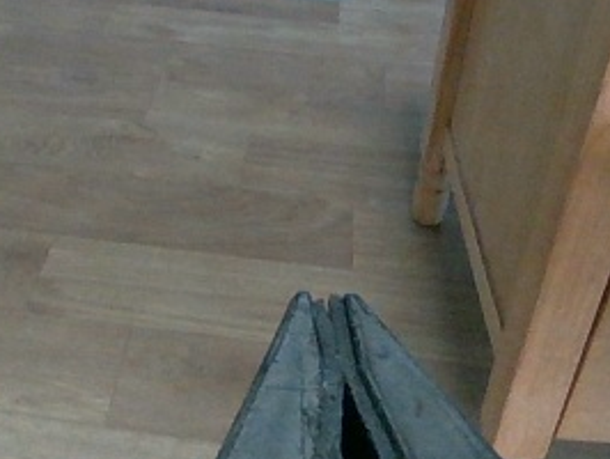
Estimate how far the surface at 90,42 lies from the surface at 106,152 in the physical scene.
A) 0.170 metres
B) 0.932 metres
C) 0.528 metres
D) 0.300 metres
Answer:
D
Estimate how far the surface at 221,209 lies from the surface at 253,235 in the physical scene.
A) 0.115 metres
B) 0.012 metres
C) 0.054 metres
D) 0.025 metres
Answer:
C
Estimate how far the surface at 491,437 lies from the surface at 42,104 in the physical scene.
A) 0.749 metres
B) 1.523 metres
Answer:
A
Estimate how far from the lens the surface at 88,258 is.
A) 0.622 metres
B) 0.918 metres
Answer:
B
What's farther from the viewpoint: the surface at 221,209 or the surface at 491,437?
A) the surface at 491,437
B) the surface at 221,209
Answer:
B
